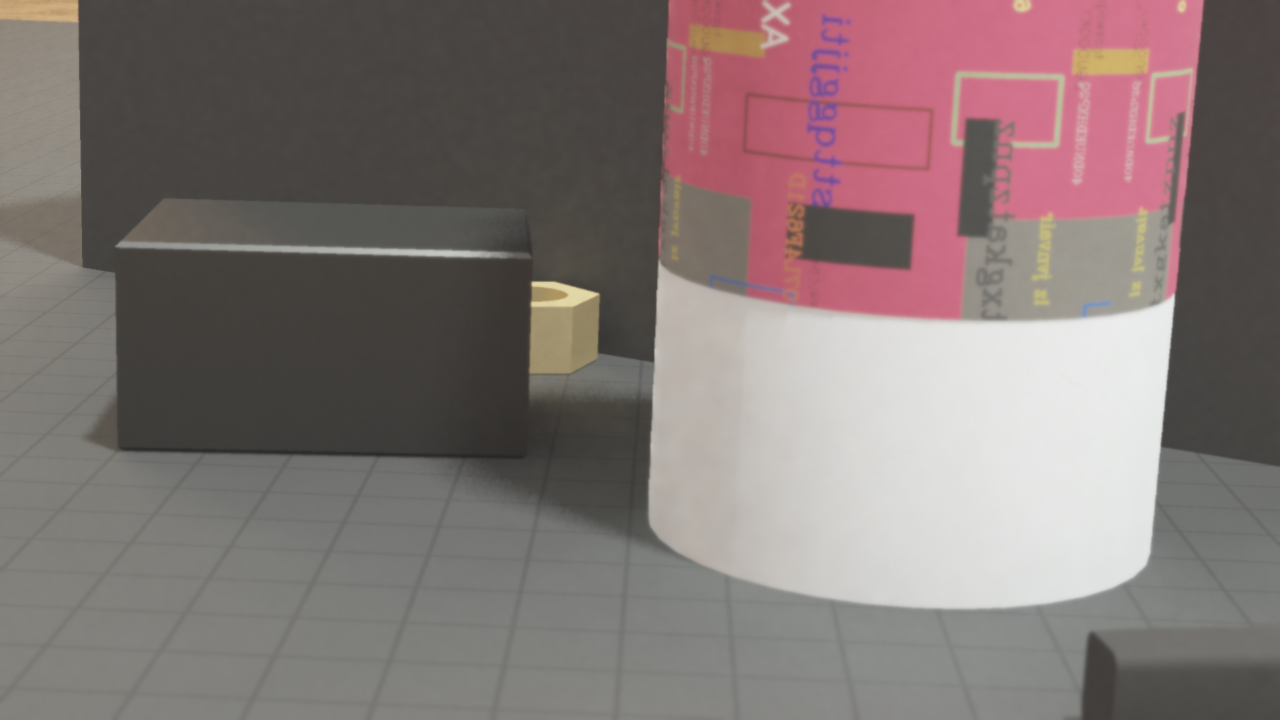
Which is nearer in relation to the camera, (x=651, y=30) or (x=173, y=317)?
(x=173, y=317)

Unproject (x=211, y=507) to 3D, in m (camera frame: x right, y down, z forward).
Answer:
(-0.065, 0.022, 0.325)

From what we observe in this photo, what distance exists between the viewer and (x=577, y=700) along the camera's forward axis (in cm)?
25.5

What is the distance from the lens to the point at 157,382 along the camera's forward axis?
1.153 feet

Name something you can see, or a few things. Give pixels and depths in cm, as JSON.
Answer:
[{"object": "box", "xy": [324, 329], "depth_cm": 35.1}]

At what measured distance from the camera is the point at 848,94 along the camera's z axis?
28.1cm

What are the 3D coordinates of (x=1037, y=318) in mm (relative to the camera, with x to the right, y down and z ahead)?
(53, -6, 286)

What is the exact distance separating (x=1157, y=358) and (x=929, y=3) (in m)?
0.07

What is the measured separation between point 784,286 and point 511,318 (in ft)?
0.25

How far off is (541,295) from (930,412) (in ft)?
0.53

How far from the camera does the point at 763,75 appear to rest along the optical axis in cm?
28.7

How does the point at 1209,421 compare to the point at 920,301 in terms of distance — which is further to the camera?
the point at 1209,421

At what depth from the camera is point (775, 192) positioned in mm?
288

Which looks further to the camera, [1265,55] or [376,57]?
[376,57]

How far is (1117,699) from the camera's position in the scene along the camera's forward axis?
0.799ft

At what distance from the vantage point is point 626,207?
1.418 feet

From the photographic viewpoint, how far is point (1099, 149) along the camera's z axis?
284mm

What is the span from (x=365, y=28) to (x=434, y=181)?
36 mm
